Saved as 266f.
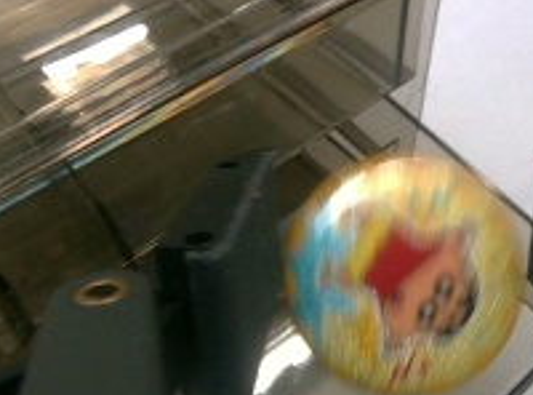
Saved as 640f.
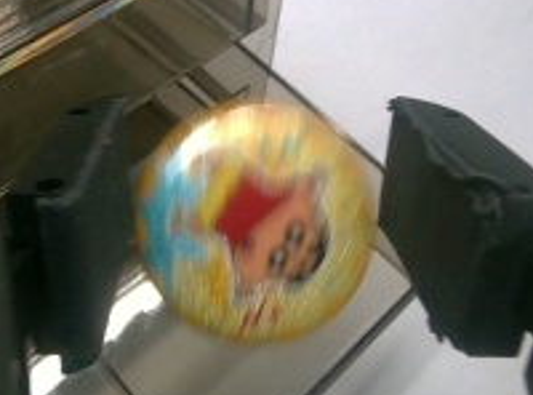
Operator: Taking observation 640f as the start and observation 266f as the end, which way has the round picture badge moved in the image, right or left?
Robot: right
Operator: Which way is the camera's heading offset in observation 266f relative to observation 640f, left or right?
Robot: left
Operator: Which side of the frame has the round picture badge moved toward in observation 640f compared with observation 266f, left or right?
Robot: left
